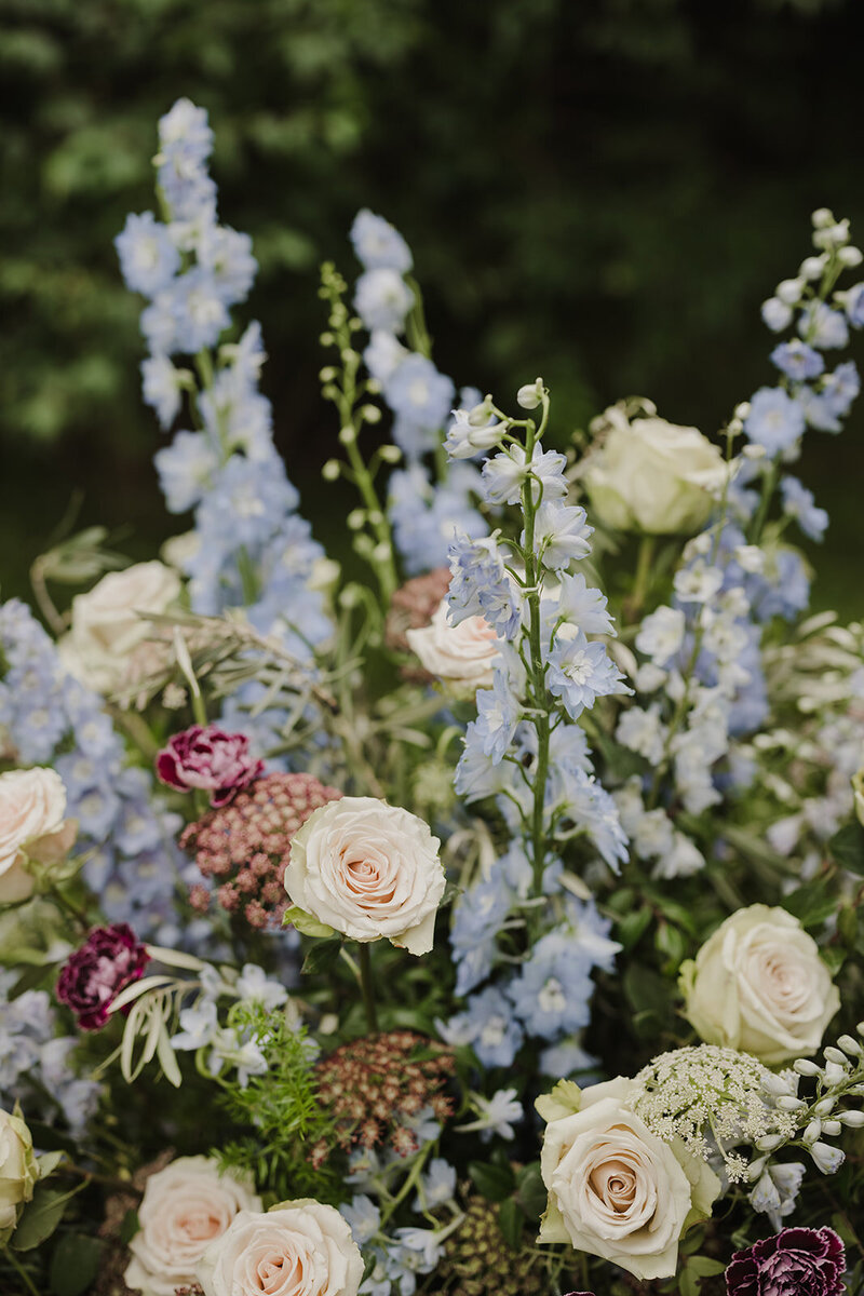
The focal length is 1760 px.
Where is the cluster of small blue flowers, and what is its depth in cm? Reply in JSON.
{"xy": [532, 747], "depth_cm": 75.0}
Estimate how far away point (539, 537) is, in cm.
66.6
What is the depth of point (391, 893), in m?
0.69
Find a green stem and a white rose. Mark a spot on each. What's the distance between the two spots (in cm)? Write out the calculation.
Green stem: pixel (534, 659), depth ≈ 67.9 cm
White rose: pixel (618, 1180), depth ≈ 68.1 cm
Gap across the image ≈ 20.5 cm
Depth gap = 68.1 - 67.9 = 0.2 cm
Distance = sqrt(gap across the image^2 + depth gap^2) = sqrt(20.5^2 + 0.2^2) = 20.5 cm
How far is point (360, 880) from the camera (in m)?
0.69
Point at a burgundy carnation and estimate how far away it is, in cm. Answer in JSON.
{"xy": [99, 973], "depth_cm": 76.9}
